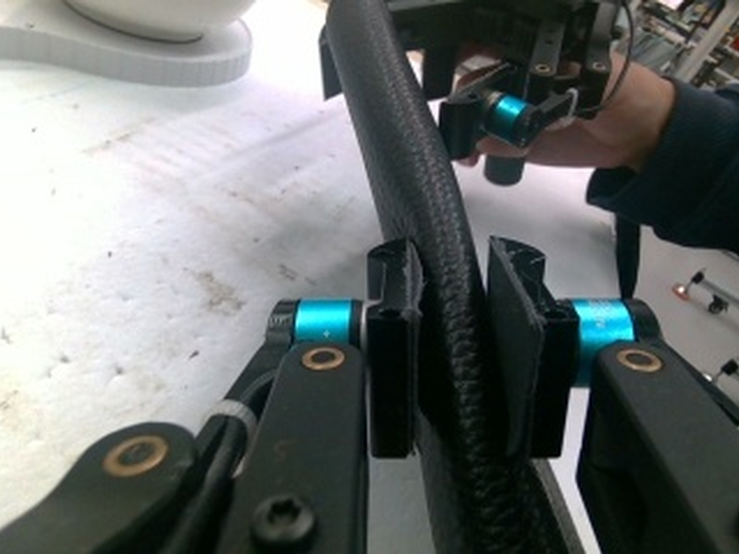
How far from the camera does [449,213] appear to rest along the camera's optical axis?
4.38 inches

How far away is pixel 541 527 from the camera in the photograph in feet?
0.248

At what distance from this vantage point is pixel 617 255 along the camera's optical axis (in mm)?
344

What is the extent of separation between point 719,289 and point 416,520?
2.434 metres

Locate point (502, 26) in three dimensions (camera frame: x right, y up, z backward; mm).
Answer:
(60, 114, -222)

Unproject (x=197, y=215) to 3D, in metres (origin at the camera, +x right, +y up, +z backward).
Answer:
(-0.070, 0.025, -0.211)

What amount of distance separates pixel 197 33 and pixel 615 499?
312 millimetres

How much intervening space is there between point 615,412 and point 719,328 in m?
2.337

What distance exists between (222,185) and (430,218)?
150 millimetres

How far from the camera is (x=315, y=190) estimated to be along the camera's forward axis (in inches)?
10.18

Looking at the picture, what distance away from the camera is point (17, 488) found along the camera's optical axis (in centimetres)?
12.0

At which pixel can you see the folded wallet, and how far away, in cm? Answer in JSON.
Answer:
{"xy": [407, 174], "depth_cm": 12.0}

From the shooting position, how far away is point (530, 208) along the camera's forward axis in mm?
345

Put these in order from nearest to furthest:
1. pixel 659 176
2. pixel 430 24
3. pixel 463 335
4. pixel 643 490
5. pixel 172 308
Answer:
pixel 643 490, pixel 463 335, pixel 172 308, pixel 430 24, pixel 659 176

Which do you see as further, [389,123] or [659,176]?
[659,176]

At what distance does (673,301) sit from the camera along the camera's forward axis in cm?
195.6

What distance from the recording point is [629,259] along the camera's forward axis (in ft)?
1.117

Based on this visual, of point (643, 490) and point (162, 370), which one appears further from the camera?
point (162, 370)
